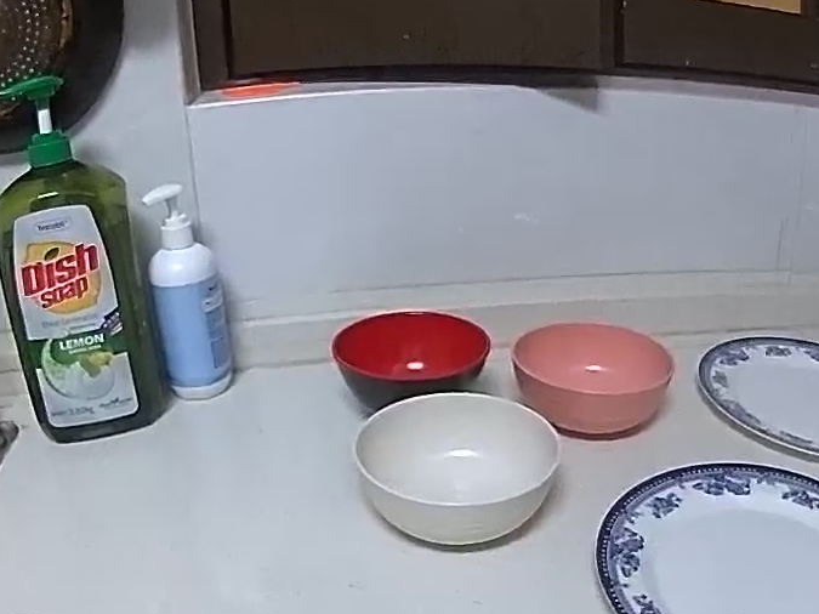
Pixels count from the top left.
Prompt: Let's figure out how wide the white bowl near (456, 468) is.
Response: 12.1 cm.

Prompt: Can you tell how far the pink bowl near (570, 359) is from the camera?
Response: 58.5 cm.

